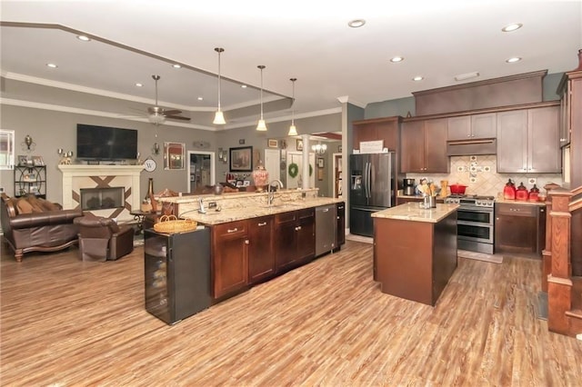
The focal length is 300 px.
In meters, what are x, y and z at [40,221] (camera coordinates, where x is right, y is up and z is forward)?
(-3.96, -0.44, 4.75)

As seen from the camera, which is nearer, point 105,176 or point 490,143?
point 490,143

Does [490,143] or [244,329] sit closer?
[244,329]

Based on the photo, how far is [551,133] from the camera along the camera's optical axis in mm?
4527

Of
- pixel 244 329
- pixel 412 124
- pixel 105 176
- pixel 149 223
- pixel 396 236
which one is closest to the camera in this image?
pixel 244 329

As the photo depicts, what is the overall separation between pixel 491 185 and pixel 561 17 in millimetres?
2972

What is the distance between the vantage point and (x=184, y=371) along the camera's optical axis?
6.89 ft

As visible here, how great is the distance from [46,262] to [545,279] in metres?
6.70

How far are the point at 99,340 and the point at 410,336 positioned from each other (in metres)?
2.60

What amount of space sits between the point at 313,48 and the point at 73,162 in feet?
21.8

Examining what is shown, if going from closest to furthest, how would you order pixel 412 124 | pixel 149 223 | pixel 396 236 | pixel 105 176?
pixel 396 236, pixel 149 223, pixel 412 124, pixel 105 176

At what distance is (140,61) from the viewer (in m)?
4.62

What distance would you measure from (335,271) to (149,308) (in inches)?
92.2

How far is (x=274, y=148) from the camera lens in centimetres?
922

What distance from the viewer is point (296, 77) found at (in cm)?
471

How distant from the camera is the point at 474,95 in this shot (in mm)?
5230

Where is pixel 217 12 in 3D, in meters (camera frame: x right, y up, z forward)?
(-0.68, 1.68, 2.78)

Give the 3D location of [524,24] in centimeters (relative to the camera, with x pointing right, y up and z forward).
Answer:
(238, 172, 307)

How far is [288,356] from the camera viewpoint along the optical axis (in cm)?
227

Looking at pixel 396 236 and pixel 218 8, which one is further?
pixel 396 236

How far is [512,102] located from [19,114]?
31.3ft

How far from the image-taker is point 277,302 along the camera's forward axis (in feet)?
10.5

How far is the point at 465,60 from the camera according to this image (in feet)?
13.3
